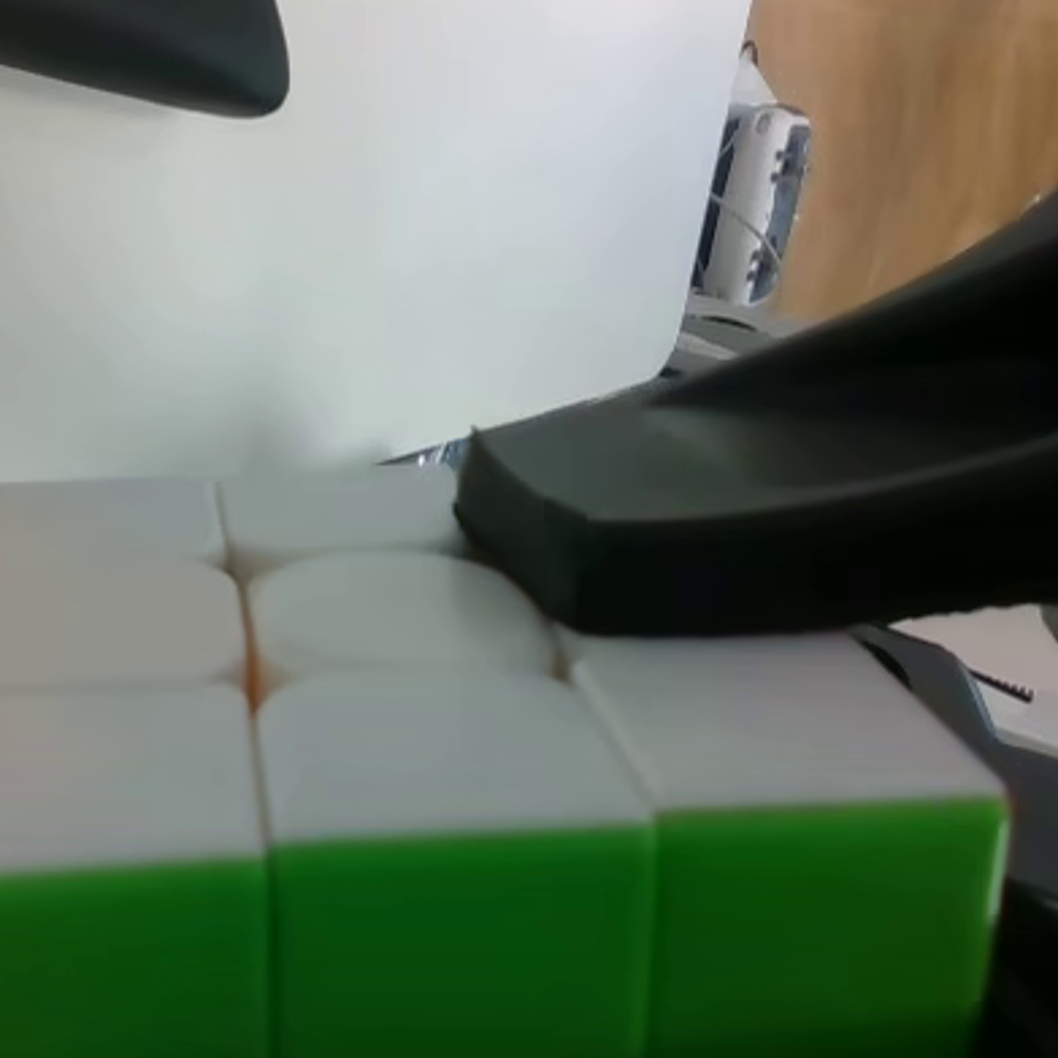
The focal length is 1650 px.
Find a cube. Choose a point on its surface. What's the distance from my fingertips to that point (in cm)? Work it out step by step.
Where the fingertips would meet: pixel (385, 912), depth ≈ 12.0 cm
Cube: pixel (455, 815), depth ≈ 7.5 cm
Ahead = object depth − fingertip depth = 7.5 − 12.0 = -4.5 cm
Right of the fingertips ≈ 0.2 cm
Down from the fingertips ≈ -1.5 cm
Total distance = √(ahead² + right² + down²) = √((-4.5)² + 0.2² + (-1.5)²) = 4.7 cm
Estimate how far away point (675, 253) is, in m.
0.819
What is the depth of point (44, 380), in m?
0.454
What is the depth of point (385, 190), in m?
0.576
